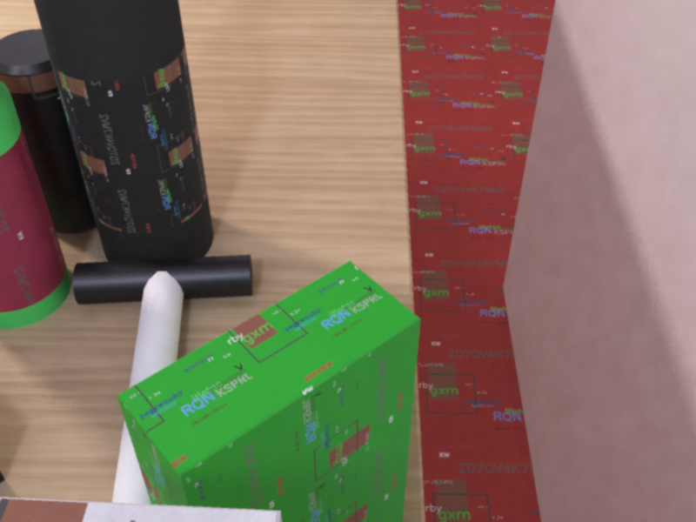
Seen from the camera, the hammer @ (157, 321) lies at a depth of 19 in.
Seen from the camera, point (49, 4) lies at a depth of 17 in.
Seen from the camera, point (140, 67) lies at a depth of 18 in.
